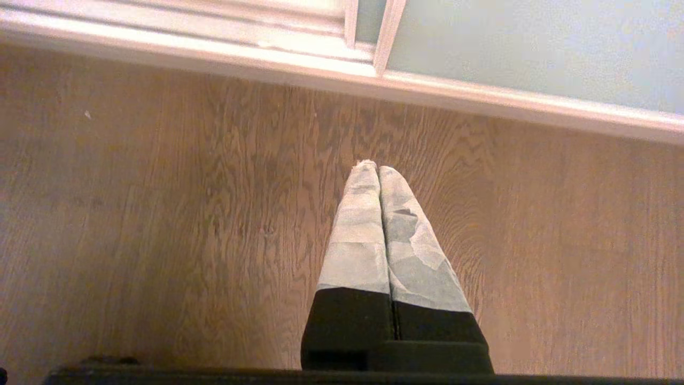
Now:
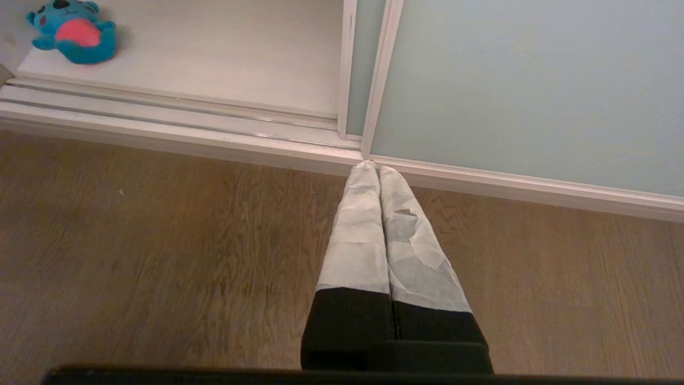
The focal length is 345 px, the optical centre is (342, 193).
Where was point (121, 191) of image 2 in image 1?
[87, 114]
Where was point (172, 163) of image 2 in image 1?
[144, 78]
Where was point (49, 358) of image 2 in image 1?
[45, 297]
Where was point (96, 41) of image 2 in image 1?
out of view
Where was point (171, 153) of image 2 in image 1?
[140, 65]
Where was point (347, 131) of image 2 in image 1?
[357, 38]
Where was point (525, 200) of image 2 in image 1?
[569, 126]
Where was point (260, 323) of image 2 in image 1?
[259, 264]
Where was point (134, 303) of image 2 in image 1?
[123, 243]
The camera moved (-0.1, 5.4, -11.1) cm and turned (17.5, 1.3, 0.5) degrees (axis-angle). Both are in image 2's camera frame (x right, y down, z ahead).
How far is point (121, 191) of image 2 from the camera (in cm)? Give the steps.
Same point in image 1: (87, 114)
Lens distortion: small
Corrected for the turn = (87, 114) rotated by (-17.5, -1.3, -0.5) degrees = (80, 223)
Disparity in x = 80 − 121 = -41 px
Pixels from centre = 80 − 342 = -262 px
Depth = (focal length × move right − pixels from centre × move ahead) ÷ disparity = (345 × (-0.1) − (-262) × (-11.1)) ÷ (-41) = (-34.5 − 2908.2) ÷ (-41) = -2942.7 ÷ (-41) = 71.8 cm
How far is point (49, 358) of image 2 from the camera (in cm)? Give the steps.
Same point in image 1: (45, 297)
Lens distortion: small
Corrected for the turn = (45, 297) rotated by (-17.5, -1.3, -0.5) degrees = (-18, 436)
Disparity in y = 436 − 358 = 78 px
Pixels from centre = 436 − 193 = 243 px
Depth = (focal length × move down − pixels from centre × move ahead) ÷ disparity = (345 × 5.4 − 243 × (-11.1)) ÷ 78 = (1863 − (-2697.3)) ÷ 78 = 4560.3 ÷ 78 = 58.5 cm
